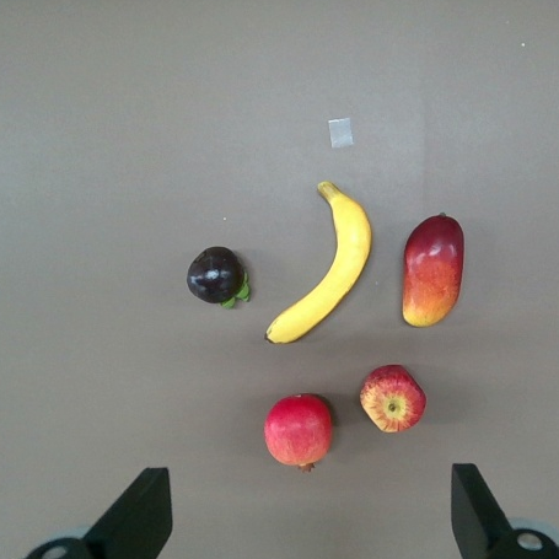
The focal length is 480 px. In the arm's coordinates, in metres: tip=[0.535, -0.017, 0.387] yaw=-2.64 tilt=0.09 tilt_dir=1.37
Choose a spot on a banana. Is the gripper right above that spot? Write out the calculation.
Banana: pixel (300, 318)
Going straight down, the gripper lands at: (354, 298)
Error right in the picture ≈ -0.059 m
Error up in the picture ≈ -0.018 m
Picture right, in the arm's axes = (cos(yaw), sin(yaw)) = (cos(-2.64), sin(-2.64)) = (-0.877, -0.481)
Picture up, in the arm's axes = (-sin(yaw), cos(yaw)) = (0.481, -0.877)
Move = error right × picture right + error up × picture up = -0.059 × (-0.877, -0.481) + (-0.018) × (0.481, -0.877) = (0.043, 0.044) m
New position = tip + move = (0.535, -0.017) + (0.043, 0.044) = (0.578, 0.027) m
Distance to move = √(0.043² + 0.044²) = 0.062 m
Lined up (within 0.02 m)? 0.062 ≥ 0.02, so no
